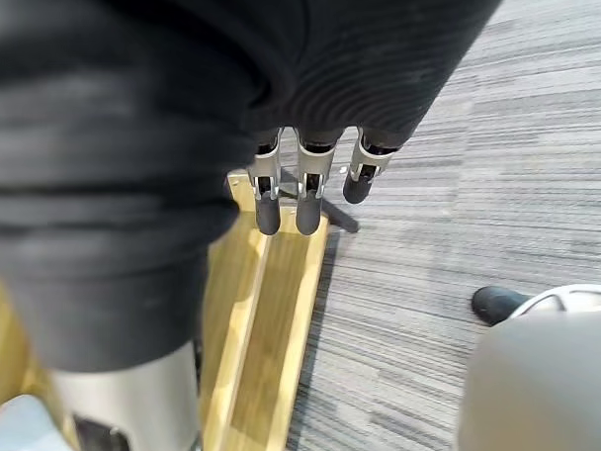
### Guess how far the spot at (448, 360) is from the lens. Use a full sentence.
The camera sees the spot at (448, 360) at a depth of 49.4 centimetres.

### Estimate the distance that separates the spot at (129, 327) and the spot at (465, 413). Reply in plain English.
Straight-line distance, the spot at (129, 327) to the spot at (465, 413): 13.6 centimetres.

### Which sits further from the lens, the spot at (455, 129) or the spot at (465, 413)? Use a full sentence.
Of the spot at (465, 413) and the spot at (455, 129), the one with the larger depth is the spot at (455, 129).

### Please compute the straight-line distance between the spot at (95, 396) and the spot at (306, 148). Use a full sentence.
The segment joining the spot at (95, 396) and the spot at (306, 148) has a length of 10.6 centimetres.

### closest to cam between the spot at (306, 148) and the spot at (129, 327)? Use a full sentence.
From the camera's viewpoint, the closer of the spot at (306, 148) and the spot at (129, 327) is the spot at (129, 327).

### distance camera the spot at (578, 394)
Use a full sentence.
In camera coordinates, the spot at (578, 394) has a depth of 9.3 centimetres.

### Estimate the camera's range to the spot at (95, 396). Use a full sentence.
The depth of the spot at (95, 396) is 4.9 centimetres.

### how far is the spot at (448, 360) from the spot at (455, 129) in real life
Use a full sentence.
From the spot at (455, 129) to the spot at (448, 360) it is 41.9 centimetres.

